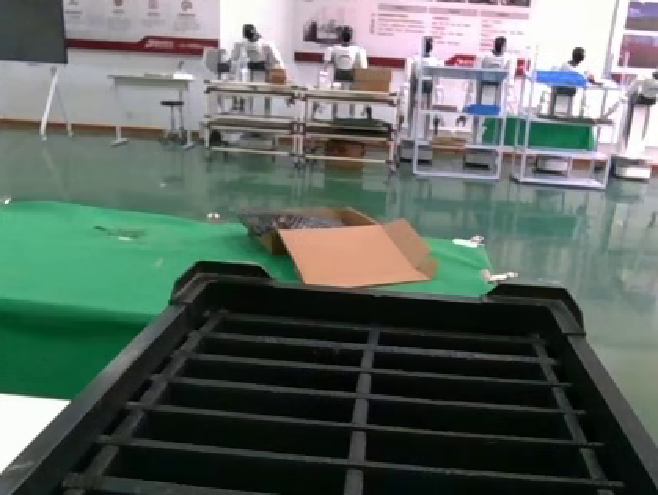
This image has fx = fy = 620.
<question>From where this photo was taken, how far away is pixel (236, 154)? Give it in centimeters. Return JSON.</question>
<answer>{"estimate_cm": 697.5}</answer>
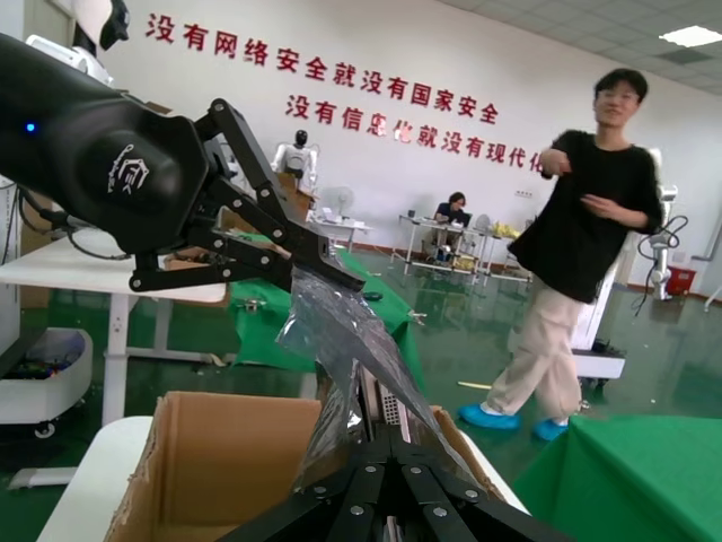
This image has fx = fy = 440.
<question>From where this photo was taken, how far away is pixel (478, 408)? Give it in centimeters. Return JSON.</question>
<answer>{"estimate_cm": 237.4}</answer>
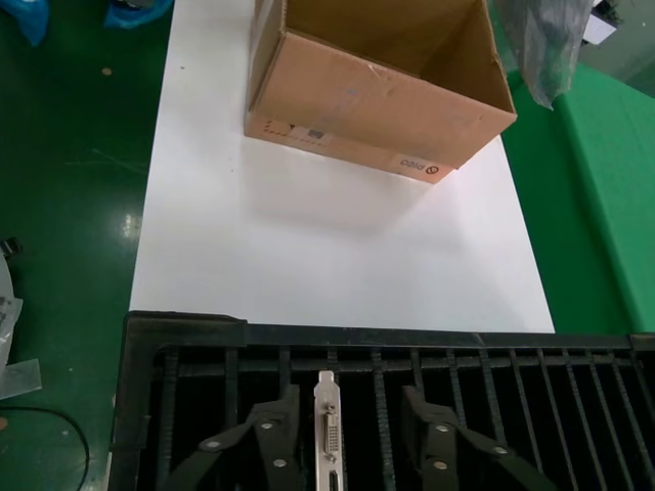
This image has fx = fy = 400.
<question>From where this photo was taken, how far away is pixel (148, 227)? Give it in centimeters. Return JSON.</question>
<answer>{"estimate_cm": 42.8}</answer>
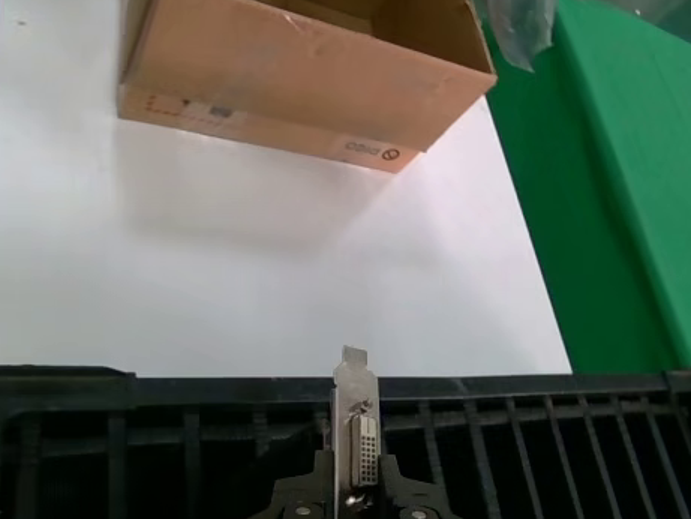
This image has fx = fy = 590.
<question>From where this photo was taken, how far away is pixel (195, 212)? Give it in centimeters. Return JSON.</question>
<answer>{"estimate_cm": 51.7}</answer>
